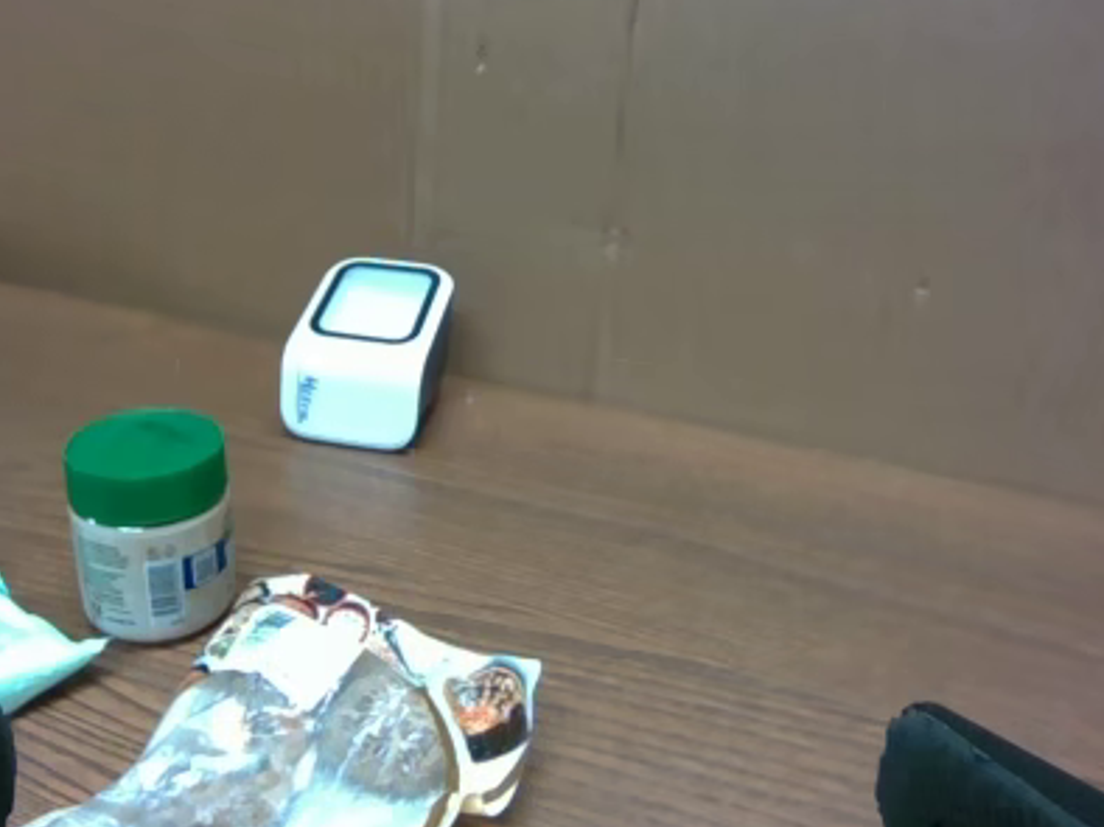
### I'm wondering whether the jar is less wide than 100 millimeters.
Yes

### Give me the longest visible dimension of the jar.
101 millimeters

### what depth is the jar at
369 millimeters

